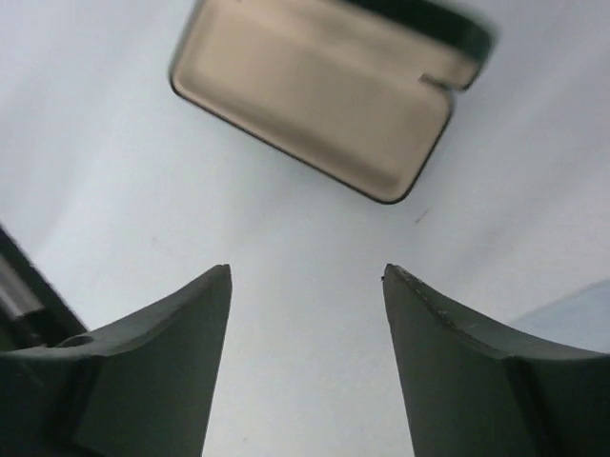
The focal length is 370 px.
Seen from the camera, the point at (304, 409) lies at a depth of 24.5 centimetres.
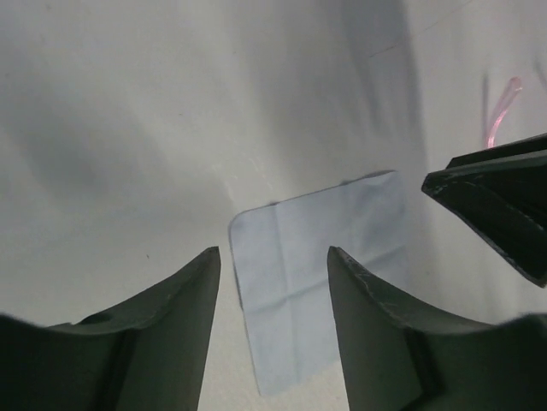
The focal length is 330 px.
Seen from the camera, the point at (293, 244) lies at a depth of 21.1 centimetres.
